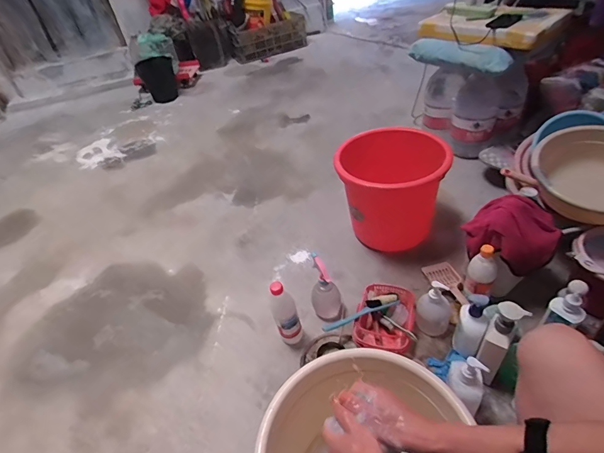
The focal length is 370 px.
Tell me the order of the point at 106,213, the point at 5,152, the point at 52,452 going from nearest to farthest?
the point at 52,452, the point at 106,213, the point at 5,152

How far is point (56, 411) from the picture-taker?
94.8cm

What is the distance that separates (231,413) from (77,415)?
401 millimetres

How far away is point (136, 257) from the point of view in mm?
1381

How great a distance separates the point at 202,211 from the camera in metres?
1.502

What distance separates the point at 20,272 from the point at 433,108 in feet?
5.821

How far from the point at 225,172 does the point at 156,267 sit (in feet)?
1.878

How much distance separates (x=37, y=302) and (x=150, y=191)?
0.629 metres

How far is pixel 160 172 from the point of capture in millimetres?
1765

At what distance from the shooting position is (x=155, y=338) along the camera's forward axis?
1.081 m

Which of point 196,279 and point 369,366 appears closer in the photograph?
point 369,366

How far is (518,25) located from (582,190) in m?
0.668

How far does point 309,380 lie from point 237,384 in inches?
15.32

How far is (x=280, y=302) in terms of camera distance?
0.913 meters

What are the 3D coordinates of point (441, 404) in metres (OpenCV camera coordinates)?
(0.232, 0.295, 0.611)

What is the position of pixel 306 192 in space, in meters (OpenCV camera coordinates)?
(0.018, -0.150, 1.611)

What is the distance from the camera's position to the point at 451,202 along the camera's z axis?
1397 millimetres

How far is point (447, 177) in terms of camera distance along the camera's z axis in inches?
55.48

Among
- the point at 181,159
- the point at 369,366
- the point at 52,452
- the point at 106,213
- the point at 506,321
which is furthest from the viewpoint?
the point at 181,159

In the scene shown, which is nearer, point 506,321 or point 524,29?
point 506,321

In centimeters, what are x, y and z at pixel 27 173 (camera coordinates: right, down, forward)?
(-145.3, -27.8, 194.6)

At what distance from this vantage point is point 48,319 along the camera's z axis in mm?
1203

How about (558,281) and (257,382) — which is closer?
(257,382)
